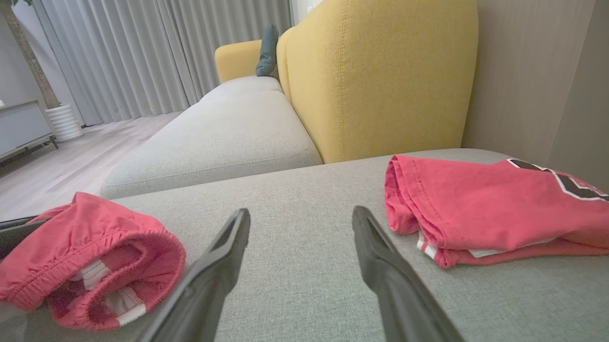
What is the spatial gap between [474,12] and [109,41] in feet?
13.39

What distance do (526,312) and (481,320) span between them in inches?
1.35

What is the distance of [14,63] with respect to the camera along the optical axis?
2496 millimetres

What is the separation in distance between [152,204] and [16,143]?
2871 mm

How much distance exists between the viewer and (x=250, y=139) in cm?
68.2

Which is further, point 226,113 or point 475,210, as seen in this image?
point 226,113

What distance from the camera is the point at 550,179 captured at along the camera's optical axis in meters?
0.24

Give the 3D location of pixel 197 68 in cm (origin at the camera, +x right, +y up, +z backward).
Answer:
(-143.0, 136.2, -348.5)

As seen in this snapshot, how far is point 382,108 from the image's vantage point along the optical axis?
535mm

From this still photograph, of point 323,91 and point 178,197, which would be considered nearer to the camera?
point 178,197

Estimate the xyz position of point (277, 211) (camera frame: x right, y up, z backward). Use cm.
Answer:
(-3.3, -4.9, -30.3)

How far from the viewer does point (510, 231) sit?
0.687ft

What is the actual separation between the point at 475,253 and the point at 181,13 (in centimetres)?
399.2

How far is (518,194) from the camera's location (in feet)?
0.78

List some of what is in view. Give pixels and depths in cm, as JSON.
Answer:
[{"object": "yellow backrest", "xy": [380, 76], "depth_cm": 51.0}, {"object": "garment", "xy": [80, 247], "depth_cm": 17.9}]

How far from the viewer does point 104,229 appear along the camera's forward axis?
0.640 feet

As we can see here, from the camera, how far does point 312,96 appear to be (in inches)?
28.71

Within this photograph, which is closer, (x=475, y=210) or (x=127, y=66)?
(x=475, y=210)
